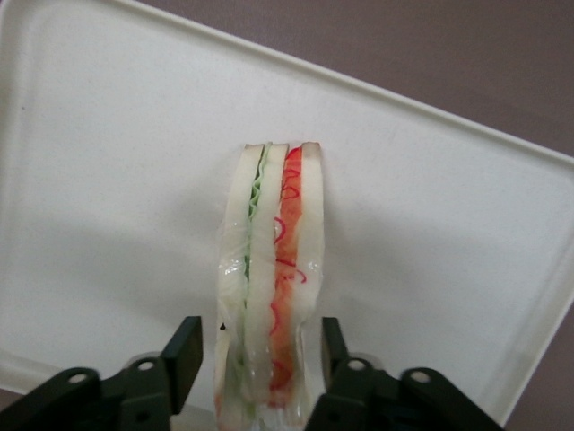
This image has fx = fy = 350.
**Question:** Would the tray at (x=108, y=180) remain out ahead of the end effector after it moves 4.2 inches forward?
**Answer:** no

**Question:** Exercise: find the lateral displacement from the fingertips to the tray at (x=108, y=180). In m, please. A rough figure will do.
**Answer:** left 0.10 meters

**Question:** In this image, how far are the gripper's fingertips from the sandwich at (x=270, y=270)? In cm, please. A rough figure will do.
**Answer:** 4 centimeters

